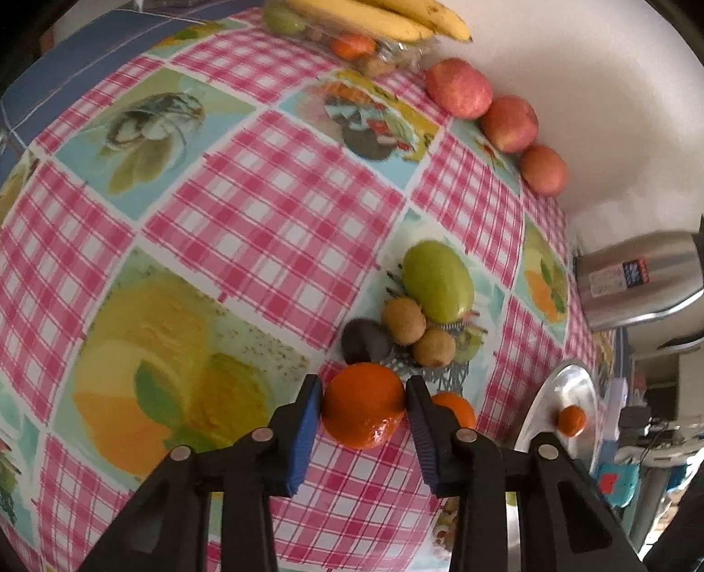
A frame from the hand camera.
Input: Which is nearer to the camera, would you say: the spot at 238,178 or the spot at 358,140? Reply in plain English.
Output: Between the spot at 238,178 and the spot at 358,140, the one closer to the camera is the spot at 238,178.
Input: What distance separates the spot at 140,237 from the camera? Round it. Reply in plain English.
Output: The distance between the lens and the spot at 140,237 is 12 centimeters.
Input: I'm checking: the spot at 500,140 further than 50 centimeters from the camera? Return a boolean.
Output: False
Input: Range to the spot at 137,224? Round it. Reply in plain English.
Output: Measured from the camera, the spot at 137,224 is 12 centimeters away.
